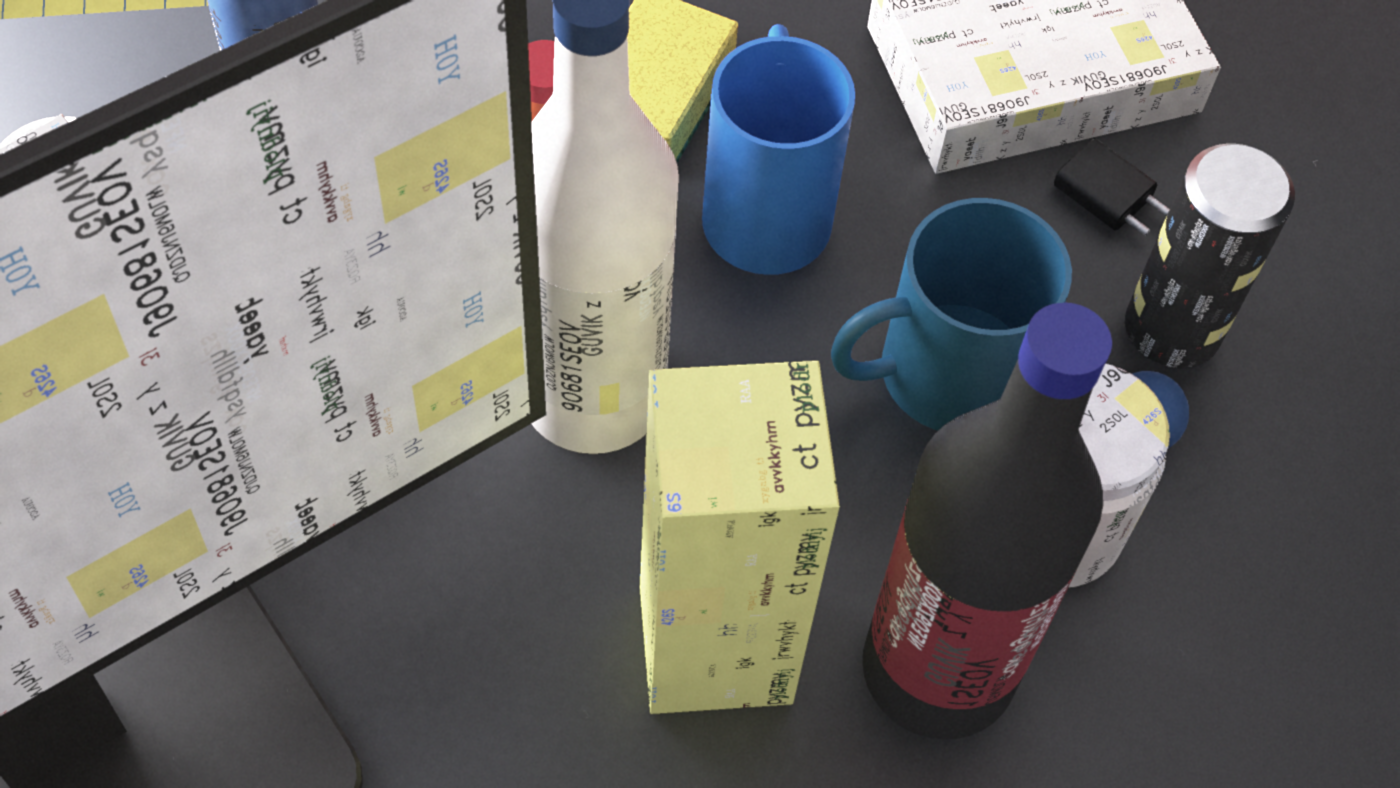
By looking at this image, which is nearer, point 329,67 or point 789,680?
point 329,67

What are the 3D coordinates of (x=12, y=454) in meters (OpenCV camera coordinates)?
(-0.236, 0.021, 0.663)

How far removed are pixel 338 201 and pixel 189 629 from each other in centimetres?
33.4

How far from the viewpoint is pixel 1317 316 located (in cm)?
105.4

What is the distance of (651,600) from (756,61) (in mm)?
306

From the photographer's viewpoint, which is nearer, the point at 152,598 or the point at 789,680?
the point at 152,598

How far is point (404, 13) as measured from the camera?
2.009ft

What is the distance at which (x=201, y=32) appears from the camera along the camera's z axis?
1.119 metres

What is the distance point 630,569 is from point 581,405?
0.086m

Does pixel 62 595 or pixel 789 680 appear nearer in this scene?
pixel 62 595

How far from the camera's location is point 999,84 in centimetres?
107.3

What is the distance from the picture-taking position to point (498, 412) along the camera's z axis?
0.856m

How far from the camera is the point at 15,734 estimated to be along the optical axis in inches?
32.81

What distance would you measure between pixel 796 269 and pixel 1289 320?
0.270 metres

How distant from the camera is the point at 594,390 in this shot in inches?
36.85

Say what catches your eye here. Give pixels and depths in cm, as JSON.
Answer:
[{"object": "can", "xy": [1208, 254], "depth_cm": 94.1}]

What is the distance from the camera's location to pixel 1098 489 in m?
0.771

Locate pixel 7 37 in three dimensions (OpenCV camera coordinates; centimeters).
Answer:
(-39.8, -20.5, 111.1)
